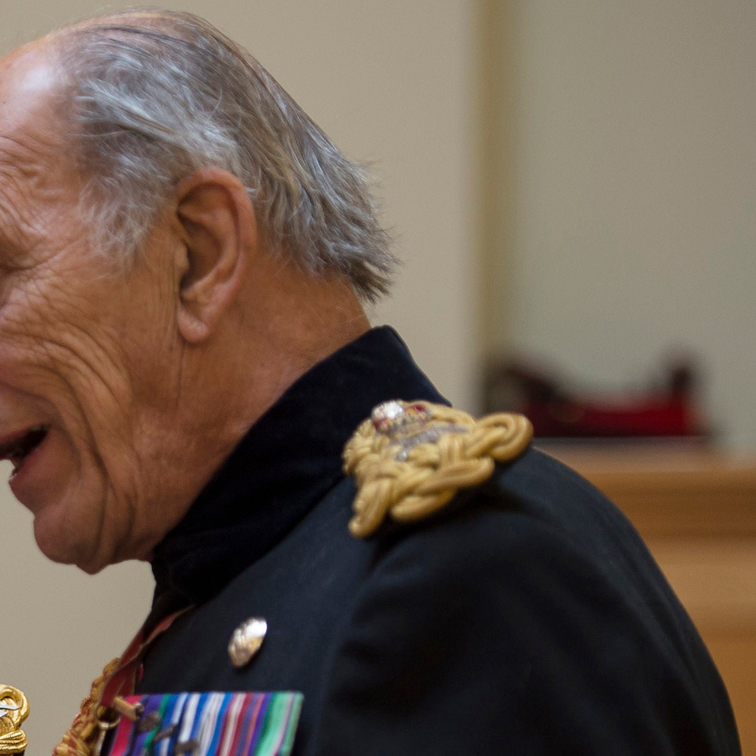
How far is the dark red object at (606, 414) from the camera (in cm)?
934.1
